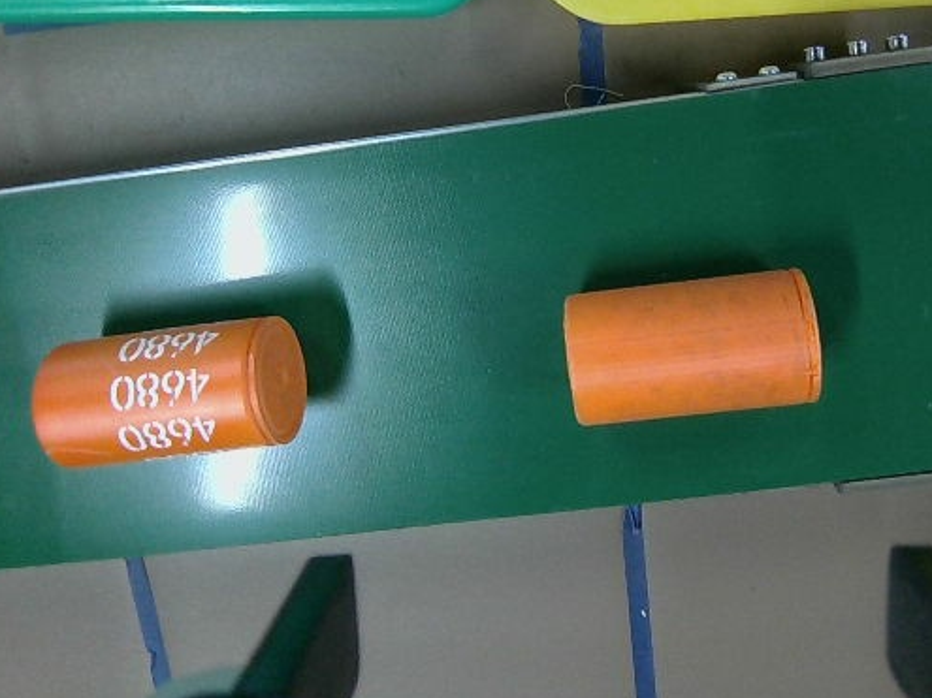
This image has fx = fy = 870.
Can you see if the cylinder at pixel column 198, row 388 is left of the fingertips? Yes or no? yes
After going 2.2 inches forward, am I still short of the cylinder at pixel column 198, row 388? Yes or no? yes
